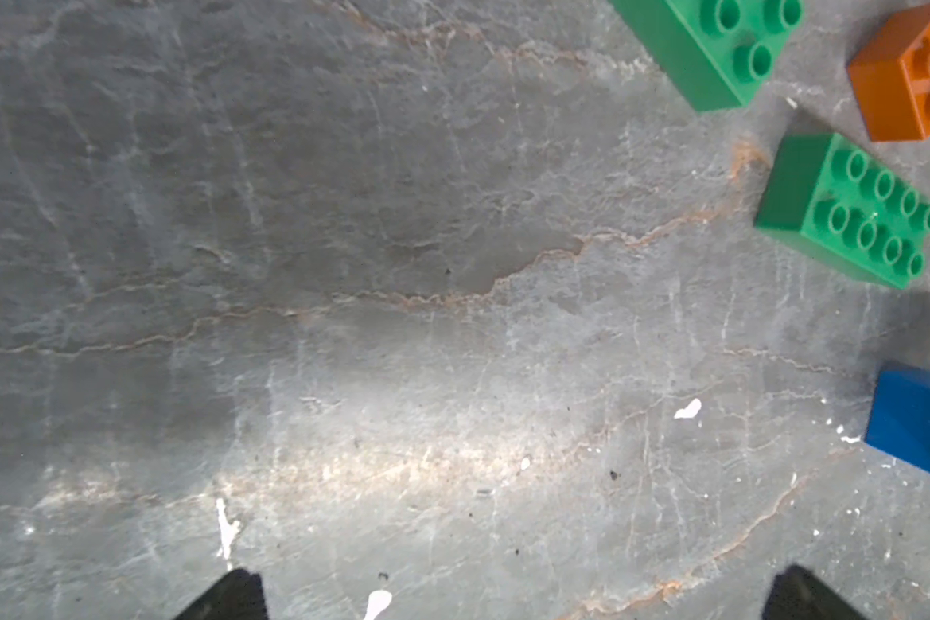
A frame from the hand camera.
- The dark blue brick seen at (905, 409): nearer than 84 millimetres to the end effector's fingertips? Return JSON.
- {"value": false}
